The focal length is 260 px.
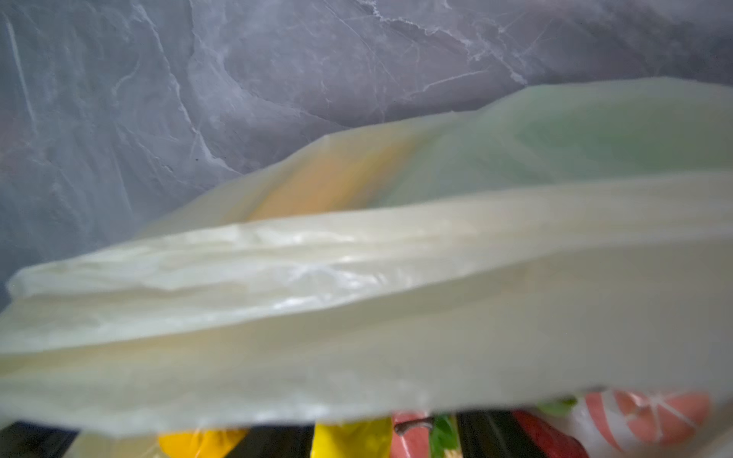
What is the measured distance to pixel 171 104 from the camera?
20.4 centimetres

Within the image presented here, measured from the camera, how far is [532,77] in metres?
0.164

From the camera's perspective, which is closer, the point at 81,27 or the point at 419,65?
the point at 419,65

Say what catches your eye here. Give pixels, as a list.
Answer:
- bag film (357, 277)
- stemmed red fruit (413, 436)
- lemon (348, 439)

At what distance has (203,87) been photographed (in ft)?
0.660

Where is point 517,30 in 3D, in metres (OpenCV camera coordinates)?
(0.088, -0.117, 0.168)

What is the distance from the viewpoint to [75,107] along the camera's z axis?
0.719 ft

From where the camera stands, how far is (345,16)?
0.188 m

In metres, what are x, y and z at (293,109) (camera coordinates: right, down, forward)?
(-0.064, -0.076, 0.187)

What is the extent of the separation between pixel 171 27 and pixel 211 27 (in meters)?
0.038

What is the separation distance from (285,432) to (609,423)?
16.4 centimetres

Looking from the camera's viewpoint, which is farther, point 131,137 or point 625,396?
point 131,137

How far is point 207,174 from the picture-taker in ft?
0.632

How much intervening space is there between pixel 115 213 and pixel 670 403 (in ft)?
1.222

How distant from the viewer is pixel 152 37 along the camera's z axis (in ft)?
0.702

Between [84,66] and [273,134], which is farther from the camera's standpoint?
[84,66]

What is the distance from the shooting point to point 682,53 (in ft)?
0.499

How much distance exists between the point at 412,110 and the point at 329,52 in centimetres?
7.6
